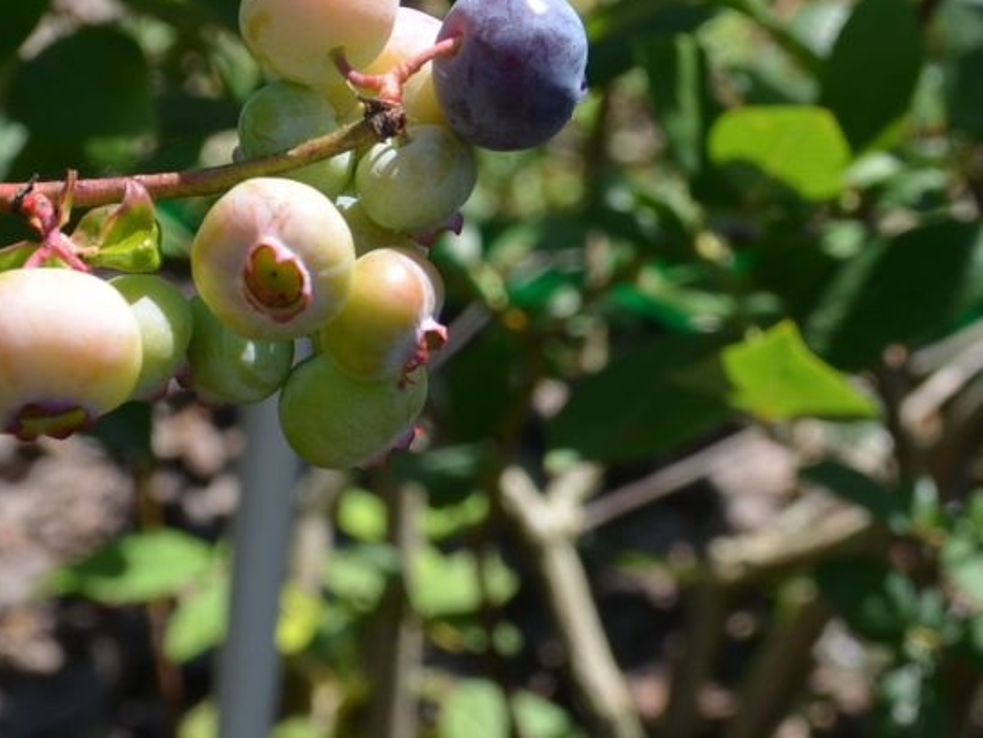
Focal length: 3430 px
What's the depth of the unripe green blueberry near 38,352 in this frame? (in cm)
Depth: 25.8 centimeters.
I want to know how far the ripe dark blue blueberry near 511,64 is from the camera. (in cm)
Around 27.0 centimeters.
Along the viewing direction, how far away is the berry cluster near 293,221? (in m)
It's about 0.266 meters away.
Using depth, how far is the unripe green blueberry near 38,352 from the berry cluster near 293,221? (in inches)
I get 0.9 inches.
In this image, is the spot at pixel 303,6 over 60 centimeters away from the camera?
No.
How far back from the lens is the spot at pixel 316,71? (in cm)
Its depth is about 28.4 centimeters.
